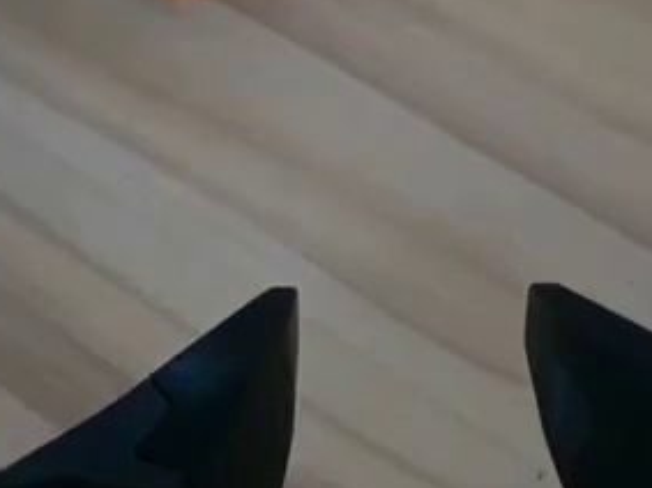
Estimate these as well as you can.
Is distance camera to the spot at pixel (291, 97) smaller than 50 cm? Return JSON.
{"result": true}
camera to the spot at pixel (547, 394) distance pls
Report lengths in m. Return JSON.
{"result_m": 0.099}
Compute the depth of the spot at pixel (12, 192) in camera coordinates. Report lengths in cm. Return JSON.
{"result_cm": 24.9}
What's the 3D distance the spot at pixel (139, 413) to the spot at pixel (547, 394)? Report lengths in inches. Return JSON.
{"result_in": 2.2}
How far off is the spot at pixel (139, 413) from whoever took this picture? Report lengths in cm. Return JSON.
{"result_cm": 6.9}
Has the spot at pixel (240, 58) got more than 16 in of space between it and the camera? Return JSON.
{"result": false}
